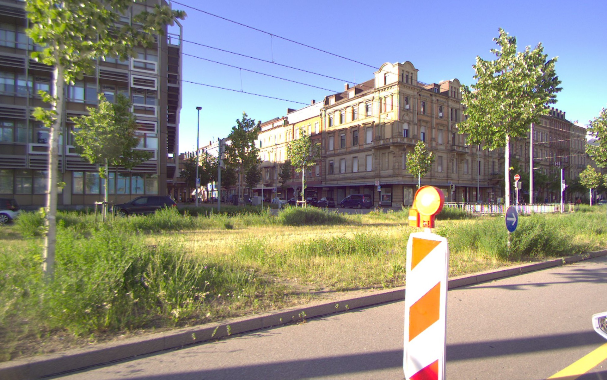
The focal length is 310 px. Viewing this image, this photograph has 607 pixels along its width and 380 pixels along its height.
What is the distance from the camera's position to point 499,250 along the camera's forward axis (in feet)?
22.1

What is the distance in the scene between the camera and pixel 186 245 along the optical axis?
8.29 metres

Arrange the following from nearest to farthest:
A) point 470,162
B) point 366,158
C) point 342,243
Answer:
point 342,243
point 366,158
point 470,162

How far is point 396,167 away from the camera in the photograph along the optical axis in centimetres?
4188

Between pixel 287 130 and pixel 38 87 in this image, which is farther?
pixel 287 130

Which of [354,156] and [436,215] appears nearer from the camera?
[436,215]

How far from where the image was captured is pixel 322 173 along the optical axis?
2129 inches

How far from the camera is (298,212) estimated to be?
52.7 feet

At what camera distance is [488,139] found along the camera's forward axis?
9107mm

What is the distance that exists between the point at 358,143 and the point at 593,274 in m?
42.7

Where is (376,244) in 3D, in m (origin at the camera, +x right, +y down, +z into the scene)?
(1.77, 1.25, 7.82)

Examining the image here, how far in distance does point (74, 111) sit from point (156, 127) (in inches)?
274

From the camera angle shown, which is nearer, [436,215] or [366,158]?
[436,215]

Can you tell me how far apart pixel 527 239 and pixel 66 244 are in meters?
9.35

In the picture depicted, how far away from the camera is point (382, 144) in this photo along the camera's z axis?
1704 inches

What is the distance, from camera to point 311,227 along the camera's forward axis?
1267 cm

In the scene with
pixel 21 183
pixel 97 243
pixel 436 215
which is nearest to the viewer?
pixel 97 243

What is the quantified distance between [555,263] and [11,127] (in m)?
37.3

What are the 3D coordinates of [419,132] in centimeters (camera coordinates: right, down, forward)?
(1625, -822, 4471)

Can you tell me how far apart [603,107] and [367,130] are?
33.1 meters

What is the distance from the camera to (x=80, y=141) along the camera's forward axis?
528 inches

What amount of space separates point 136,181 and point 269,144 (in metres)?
36.6

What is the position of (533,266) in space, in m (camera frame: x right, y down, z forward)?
(4.67, 1.45, 6.37)
